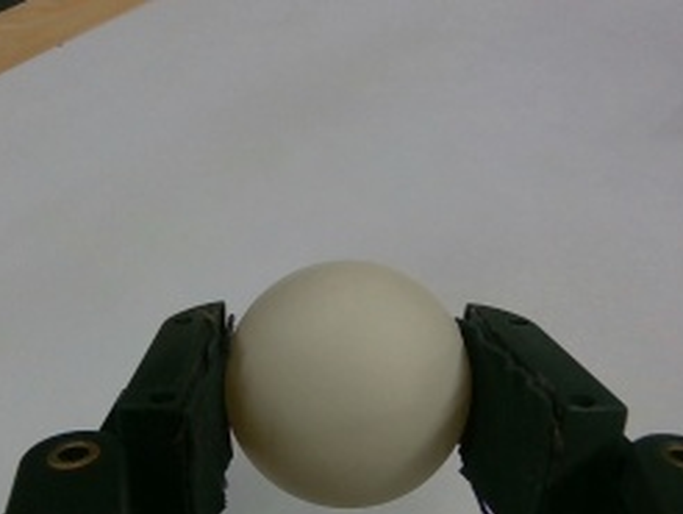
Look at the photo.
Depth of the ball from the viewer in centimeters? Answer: 7.6 cm from the camera.
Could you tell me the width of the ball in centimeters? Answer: Something like 3.3 cm.
